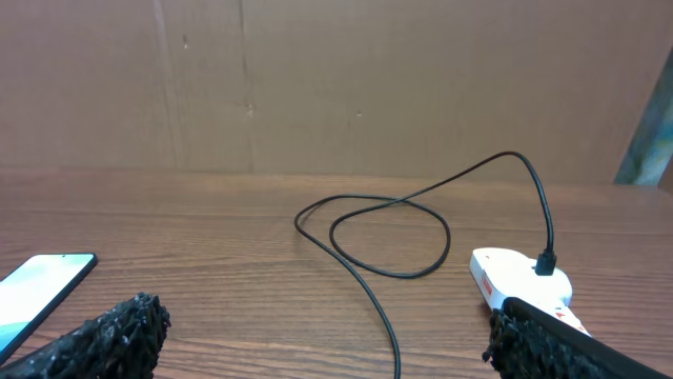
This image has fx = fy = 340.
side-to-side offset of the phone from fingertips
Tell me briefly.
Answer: Best guess: 30.9 centimeters to the left.
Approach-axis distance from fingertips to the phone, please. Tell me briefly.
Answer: Approximately 20.4 centimeters.
